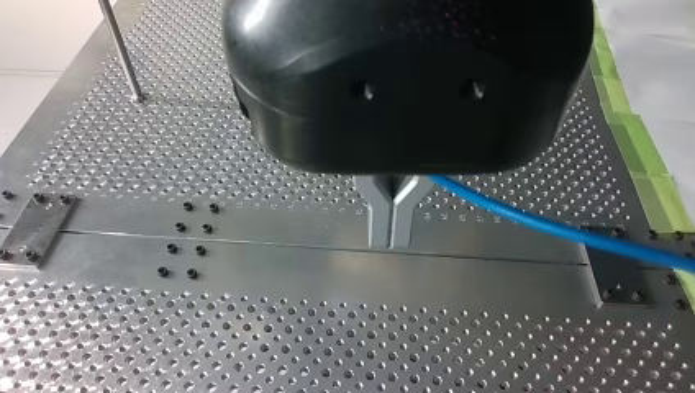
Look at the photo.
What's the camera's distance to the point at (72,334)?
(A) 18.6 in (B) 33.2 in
A
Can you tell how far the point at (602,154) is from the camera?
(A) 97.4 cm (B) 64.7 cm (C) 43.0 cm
B
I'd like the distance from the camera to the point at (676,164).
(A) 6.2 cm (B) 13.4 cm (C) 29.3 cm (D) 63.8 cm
D
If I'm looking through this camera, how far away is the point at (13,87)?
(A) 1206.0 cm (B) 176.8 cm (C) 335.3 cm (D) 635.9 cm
B
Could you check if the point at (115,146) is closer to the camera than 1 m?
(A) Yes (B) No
A
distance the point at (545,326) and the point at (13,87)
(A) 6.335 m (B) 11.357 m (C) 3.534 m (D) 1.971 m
D
